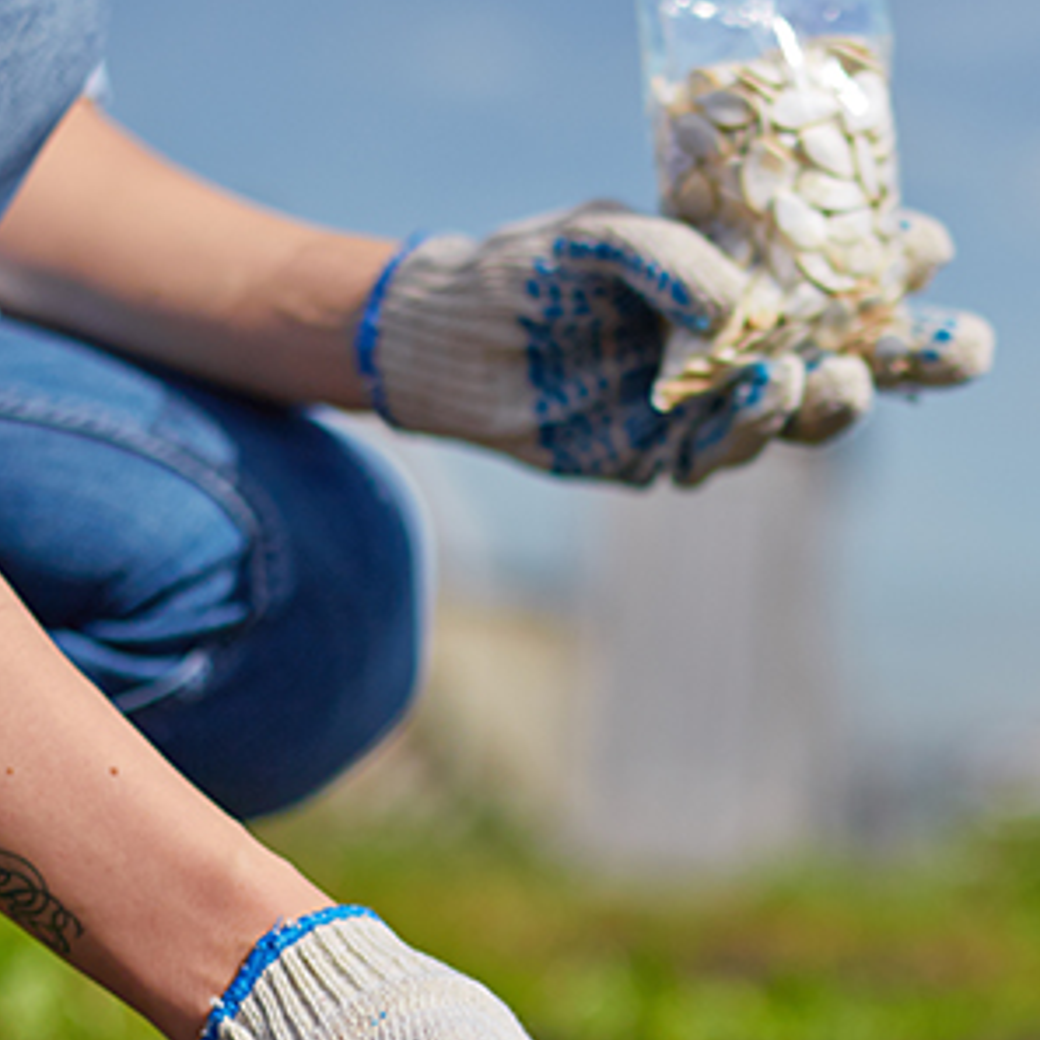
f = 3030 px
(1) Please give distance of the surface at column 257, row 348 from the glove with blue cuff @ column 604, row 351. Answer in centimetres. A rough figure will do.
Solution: ~14 cm
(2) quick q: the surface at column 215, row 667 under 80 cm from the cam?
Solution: No
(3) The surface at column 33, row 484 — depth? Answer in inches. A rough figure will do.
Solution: ~42 in
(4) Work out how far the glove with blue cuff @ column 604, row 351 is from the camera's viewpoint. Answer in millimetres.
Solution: ~1071 mm
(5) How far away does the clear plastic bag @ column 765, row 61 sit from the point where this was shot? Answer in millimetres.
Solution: ~1049 mm
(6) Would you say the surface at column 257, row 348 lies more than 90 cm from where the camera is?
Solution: Yes
